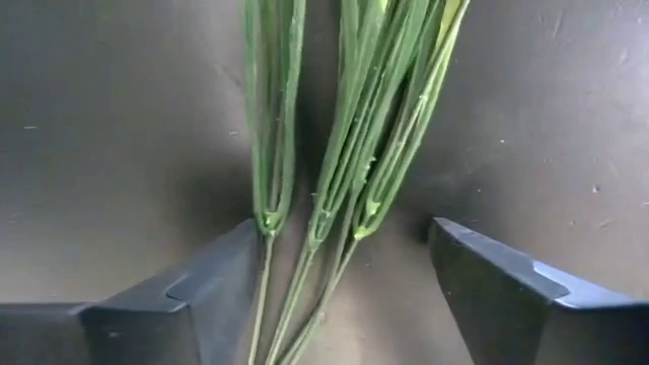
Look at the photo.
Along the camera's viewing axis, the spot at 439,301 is 11 centimeters out.
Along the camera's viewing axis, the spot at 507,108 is 10 centimeters out.
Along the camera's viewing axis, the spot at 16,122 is 10 centimeters out.
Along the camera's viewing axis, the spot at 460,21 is 10 centimeters out.
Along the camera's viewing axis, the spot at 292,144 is 10 centimeters out.
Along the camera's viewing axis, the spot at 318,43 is 10 centimeters out.
